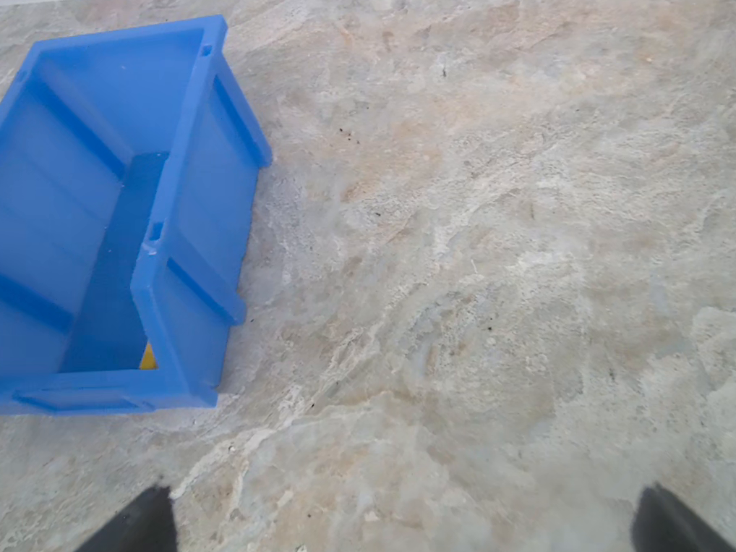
> The blue bin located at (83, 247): nearer than 20 centimetres to the end effector's fingertips? Yes or no?
no
